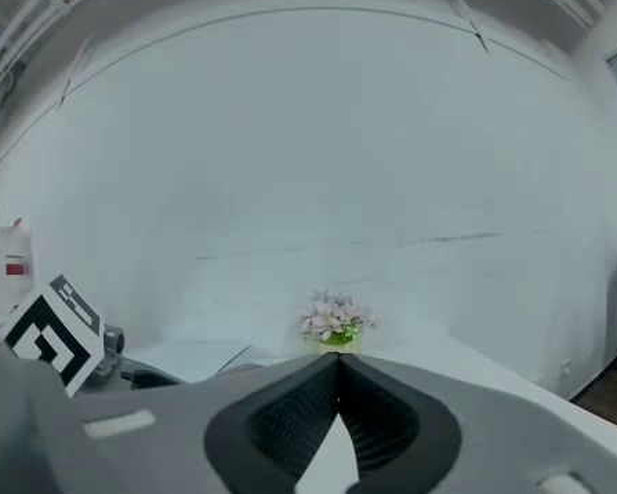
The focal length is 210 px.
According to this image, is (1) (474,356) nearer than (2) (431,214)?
Yes

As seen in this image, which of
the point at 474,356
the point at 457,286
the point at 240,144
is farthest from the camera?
the point at 240,144

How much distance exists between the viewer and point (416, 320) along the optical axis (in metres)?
0.53

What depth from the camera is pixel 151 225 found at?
23.86 inches

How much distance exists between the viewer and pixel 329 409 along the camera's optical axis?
90mm

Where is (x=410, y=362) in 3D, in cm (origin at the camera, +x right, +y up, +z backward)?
(23.9, -27.9, -42.1)

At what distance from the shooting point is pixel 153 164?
2.022 ft

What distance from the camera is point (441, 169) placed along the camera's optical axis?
549mm

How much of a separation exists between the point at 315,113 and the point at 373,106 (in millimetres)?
186

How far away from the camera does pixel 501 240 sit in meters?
0.52

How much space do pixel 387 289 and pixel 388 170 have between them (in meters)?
0.34

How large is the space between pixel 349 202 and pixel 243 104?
0.47m

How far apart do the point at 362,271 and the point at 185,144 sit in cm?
68.3

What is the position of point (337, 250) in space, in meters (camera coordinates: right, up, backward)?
(0.078, -0.009, -0.561)

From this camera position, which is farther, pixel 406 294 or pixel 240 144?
pixel 240 144

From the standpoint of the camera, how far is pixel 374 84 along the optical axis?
1.898 feet

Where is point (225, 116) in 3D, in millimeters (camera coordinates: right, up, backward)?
(-275, 417, -606)

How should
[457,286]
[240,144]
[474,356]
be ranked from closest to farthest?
[474,356] < [457,286] < [240,144]

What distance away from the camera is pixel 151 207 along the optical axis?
0.61 m

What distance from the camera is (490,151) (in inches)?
21.15

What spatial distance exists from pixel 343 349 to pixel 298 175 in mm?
468

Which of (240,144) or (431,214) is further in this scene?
(240,144)

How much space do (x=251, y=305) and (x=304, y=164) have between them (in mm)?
423
